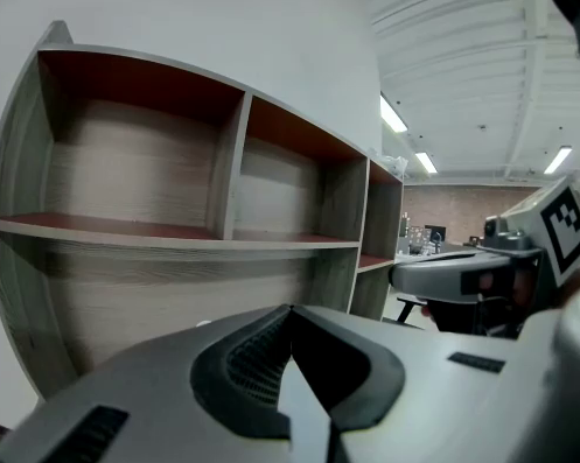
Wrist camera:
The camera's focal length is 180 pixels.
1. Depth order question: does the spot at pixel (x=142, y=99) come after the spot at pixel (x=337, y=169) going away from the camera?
No
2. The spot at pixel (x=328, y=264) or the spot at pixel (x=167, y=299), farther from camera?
The spot at pixel (x=328, y=264)
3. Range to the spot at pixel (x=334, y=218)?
18.3 inches
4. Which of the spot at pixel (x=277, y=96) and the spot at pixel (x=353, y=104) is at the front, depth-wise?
The spot at pixel (x=277, y=96)
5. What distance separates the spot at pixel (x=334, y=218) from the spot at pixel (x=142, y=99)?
19.2 inches
